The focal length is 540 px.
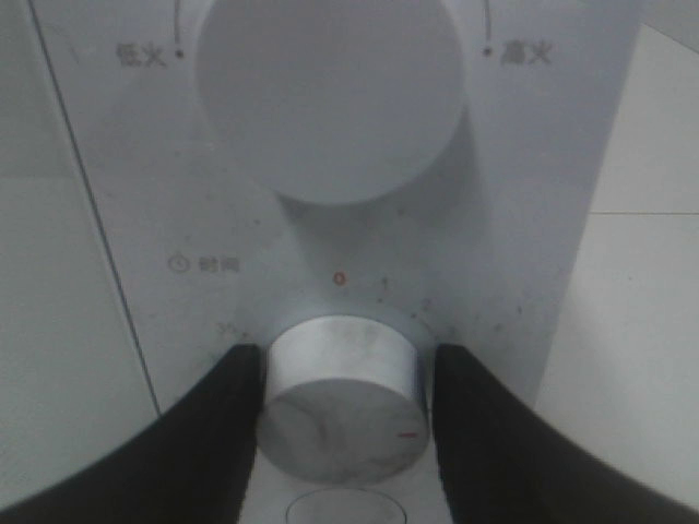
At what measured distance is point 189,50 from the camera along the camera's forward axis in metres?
0.086

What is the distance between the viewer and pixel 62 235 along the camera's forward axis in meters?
0.107

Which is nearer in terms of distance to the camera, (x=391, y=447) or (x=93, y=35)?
(x=93, y=35)

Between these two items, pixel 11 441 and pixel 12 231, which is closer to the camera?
pixel 12 231

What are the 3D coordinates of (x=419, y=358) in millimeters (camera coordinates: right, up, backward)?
(16, -26, -122)

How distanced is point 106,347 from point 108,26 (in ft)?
0.235

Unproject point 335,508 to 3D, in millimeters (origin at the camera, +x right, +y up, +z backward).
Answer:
(-4, -77, -158)

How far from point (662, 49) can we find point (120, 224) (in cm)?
82.8

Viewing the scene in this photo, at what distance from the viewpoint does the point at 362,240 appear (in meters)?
0.105

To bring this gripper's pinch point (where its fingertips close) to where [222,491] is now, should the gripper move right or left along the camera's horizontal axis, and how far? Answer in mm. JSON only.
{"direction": "left", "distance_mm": 18}

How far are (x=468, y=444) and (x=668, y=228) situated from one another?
354 millimetres

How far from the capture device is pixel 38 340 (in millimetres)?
124

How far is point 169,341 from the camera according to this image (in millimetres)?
122

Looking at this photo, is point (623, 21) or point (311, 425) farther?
point (311, 425)

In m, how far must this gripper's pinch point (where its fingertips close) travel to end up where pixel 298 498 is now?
0.057

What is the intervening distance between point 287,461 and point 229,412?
3.7cm

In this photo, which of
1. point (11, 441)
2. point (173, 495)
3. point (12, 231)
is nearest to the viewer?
point (173, 495)

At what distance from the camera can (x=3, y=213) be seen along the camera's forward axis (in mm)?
105

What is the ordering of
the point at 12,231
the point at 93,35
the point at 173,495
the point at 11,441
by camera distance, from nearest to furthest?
the point at 173,495 → the point at 93,35 → the point at 12,231 → the point at 11,441

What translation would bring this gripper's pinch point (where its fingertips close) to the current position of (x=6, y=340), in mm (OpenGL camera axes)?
(-78, 9, -4)

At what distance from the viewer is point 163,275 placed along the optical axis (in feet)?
0.367

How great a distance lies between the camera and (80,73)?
0.292ft

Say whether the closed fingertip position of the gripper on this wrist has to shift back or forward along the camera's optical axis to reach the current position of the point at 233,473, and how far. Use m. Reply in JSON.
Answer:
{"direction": "back", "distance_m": 0.034}

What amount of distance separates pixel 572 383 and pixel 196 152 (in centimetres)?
23.2

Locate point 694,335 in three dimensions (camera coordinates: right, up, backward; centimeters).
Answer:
(18.3, -5.0, -29.3)

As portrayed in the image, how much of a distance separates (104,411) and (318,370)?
0.065 metres

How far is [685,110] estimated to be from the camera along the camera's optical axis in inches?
21.99
